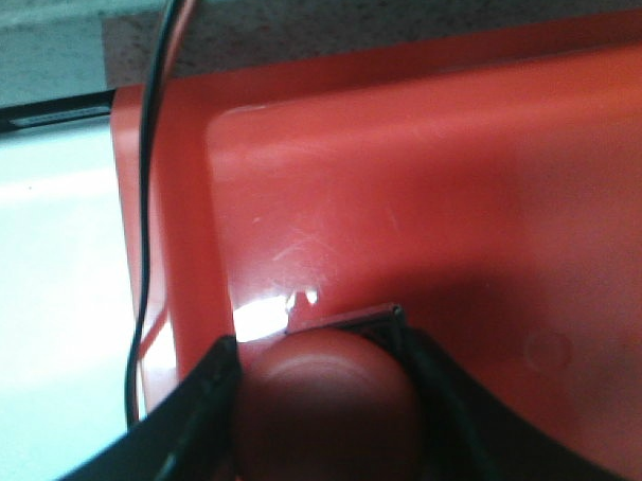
Prompt: Could you check if point (x=196, y=215) is closer to the camera than 40 centimeters?
Response: yes

Prompt: Point (x=483, y=56) or point (x=273, y=395): which one is nearer the camera?
Response: point (x=273, y=395)

Prompt: Is point (x=290, y=429) or is point (x=167, y=291) the farther one from the camera?
Response: point (x=167, y=291)

Prompt: Camera-to-point (x=375, y=395) range? In cm, please. A rough figure will do.
Response: 9

Prompt: please estimate depth for point (x=292, y=432)
In cm, please. A rough figure will do.
Response: 9

Prompt: What's the length of the vector from point (x=167, y=291) to point (x=375, y=395)? In cm, please. A rough figure will do.
Response: 10

